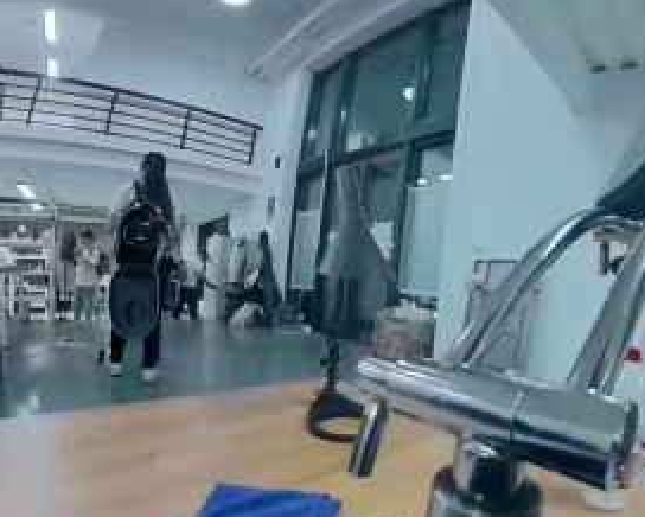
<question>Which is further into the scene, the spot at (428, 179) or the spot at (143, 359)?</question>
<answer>The spot at (428, 179).</answer>
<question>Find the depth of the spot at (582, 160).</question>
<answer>Approx. 226 cm.</answer>
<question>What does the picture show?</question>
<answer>A large indoor room with a wooden tabletop and shiny metal fixture up close, and people standing farther back, one with long dark hair seen from behind.</answer>
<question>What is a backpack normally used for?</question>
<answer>It is used for carrying belongings on your back.</answer>
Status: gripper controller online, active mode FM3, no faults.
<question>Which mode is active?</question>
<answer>The active mode is FM3.</answer>
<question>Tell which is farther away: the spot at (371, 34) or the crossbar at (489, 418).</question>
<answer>The spot at (371, 34).</answer>
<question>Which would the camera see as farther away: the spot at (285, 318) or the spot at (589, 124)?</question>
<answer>The spot at (285, 318).</answer>
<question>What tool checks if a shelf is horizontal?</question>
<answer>A spirit level</answer>
